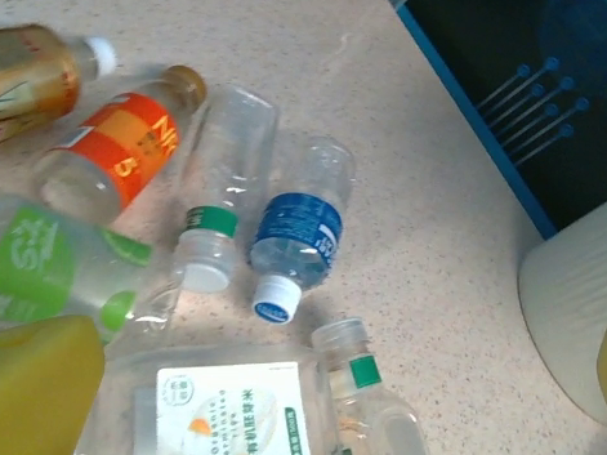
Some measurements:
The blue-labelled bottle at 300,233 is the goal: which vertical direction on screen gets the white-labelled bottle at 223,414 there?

up

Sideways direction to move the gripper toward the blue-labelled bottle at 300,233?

left

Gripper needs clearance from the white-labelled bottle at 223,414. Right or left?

right

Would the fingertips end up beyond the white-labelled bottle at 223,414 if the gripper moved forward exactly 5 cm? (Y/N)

N

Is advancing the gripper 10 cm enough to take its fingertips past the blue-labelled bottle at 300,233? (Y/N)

N

